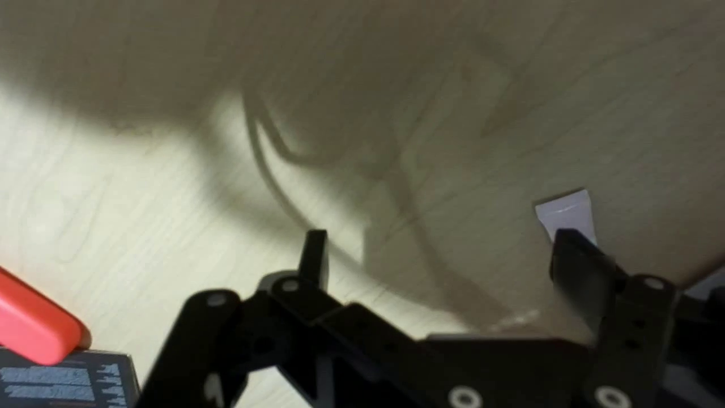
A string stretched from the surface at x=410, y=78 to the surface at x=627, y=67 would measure 0.090 m.
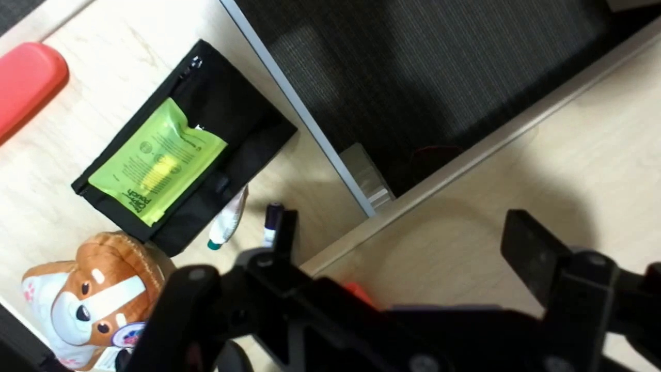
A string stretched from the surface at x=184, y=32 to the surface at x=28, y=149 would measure 0.168 m.
